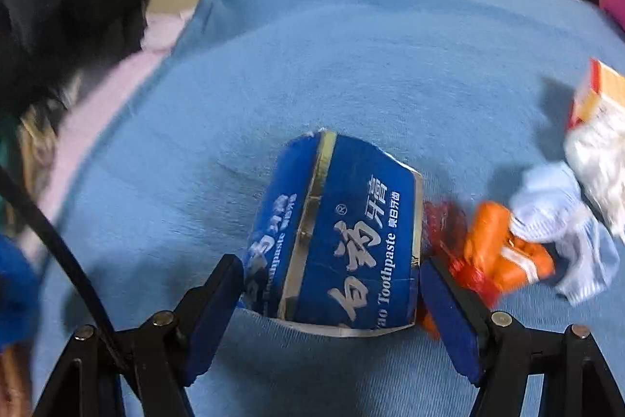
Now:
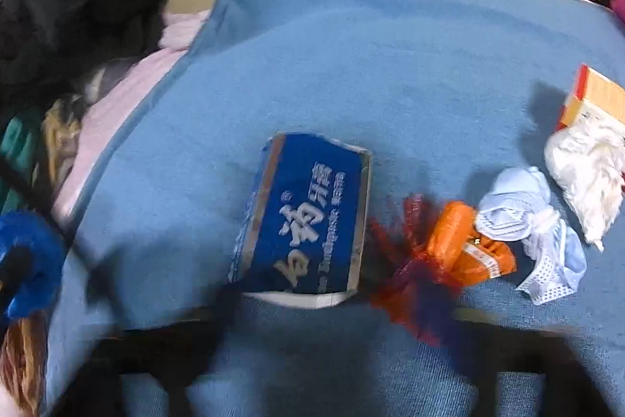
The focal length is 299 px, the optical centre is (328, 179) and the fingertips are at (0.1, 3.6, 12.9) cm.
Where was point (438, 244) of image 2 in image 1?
[476, 250]
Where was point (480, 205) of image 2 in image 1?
[512, 206]
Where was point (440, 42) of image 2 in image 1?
[441, 37]
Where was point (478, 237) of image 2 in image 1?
[512, 239]
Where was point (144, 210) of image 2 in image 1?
[130, 224]
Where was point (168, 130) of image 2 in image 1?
[152, 135]
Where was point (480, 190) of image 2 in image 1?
[506, 189]
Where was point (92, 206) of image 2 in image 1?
[71, 221]
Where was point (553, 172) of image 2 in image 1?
[576, 167]
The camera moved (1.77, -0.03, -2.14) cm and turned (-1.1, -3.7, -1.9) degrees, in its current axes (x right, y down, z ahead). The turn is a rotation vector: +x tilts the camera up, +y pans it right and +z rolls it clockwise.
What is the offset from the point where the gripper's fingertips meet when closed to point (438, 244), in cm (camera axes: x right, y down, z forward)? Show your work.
In image 1: (476, 250)
Lens distortion: too large to triangulate
Estimated depth ≈ 13.5 cm
Right of the camera ≈ 5.3 cm
Down from the camera ≈ 3.2 cm
Offset = (right, down, depth) - fingertips = (5.3, 3.2, 13.5) - (0.1, 3.6, 12.9) = (5.2, -0.4, 0.6) cm
If I closed now, would that point be between the fingertips? no
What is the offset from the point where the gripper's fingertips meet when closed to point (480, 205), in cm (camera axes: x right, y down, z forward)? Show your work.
In image 1: (512, 206)
Lens distortion: too large to triangulate
Estimated depth ≈ 13.9 cm
Right of the camera ≈ 7.8 cm
Down from the camera ≈ 1.4 cm
Offset = (right, down, depth) - fingertips = (7.8, 1.4, 13.9) - (0.1, 3.6, 12.9) = (7.7, -2.2, 1.0) cm
If I closed now, would that point be between the fingertips? no
